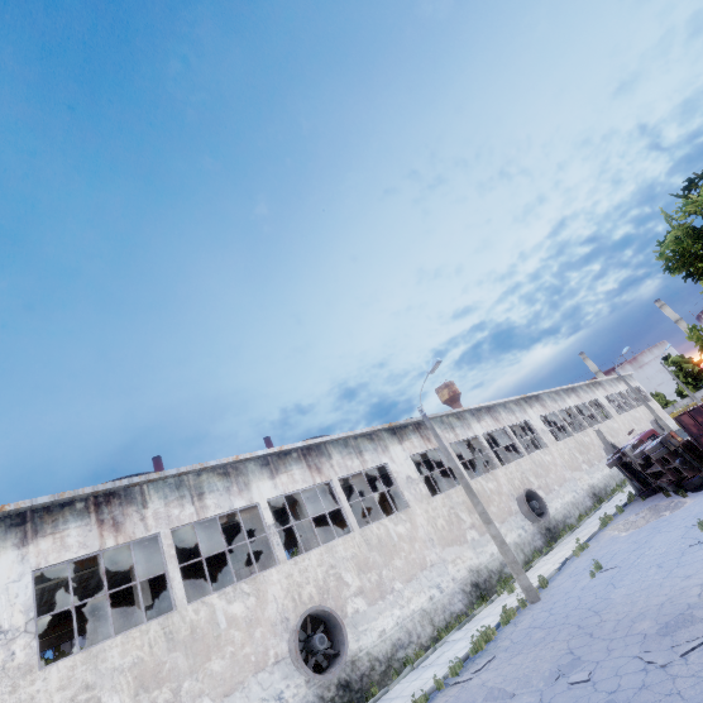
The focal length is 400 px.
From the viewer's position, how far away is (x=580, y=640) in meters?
11.0

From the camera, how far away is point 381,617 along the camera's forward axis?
17086 millimetres

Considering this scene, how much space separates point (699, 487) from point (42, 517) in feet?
91.3

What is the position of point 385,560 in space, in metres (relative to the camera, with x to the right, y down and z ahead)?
(1.49, 9.76, 18.89)

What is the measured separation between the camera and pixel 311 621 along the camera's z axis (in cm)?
3294

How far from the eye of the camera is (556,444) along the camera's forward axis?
35193mm

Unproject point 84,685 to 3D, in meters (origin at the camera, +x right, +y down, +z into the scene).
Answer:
(-7.51, 9.39, 11.07)

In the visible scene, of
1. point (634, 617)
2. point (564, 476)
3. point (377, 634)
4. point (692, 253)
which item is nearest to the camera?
point (634, 617)

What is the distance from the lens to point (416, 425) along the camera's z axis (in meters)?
26.4

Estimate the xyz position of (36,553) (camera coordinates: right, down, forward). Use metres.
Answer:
(-9.83, 6.30, 12.21)

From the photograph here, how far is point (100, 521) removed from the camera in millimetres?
13655

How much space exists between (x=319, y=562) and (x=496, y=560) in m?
11.3

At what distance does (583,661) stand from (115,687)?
12.5 m

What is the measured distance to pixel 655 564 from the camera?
13661 millimetres

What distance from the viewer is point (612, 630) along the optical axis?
10611mm

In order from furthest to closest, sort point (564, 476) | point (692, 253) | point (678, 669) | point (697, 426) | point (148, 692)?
point (564, 476)
point (697, 426)
point (692, 253)
point (148, 692)
point (678, 669)

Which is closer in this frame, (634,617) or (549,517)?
(634,617)

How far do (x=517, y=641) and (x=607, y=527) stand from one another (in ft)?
43.6

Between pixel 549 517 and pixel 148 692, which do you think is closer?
pixel 148 692

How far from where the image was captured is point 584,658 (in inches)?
391

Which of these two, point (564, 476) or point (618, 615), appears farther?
point (564, 476)

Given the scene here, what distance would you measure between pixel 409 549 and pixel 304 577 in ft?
19.7

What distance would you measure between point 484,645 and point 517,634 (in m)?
1.33
